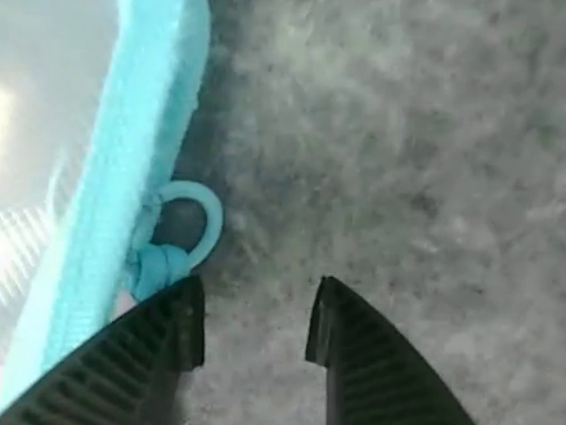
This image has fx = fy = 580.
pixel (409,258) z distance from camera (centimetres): 12.9
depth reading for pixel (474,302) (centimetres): 13.4
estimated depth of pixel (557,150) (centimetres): 12.2
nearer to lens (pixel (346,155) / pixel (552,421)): pixel (346,155)
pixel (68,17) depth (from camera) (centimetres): 10.6
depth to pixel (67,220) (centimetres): 12.0
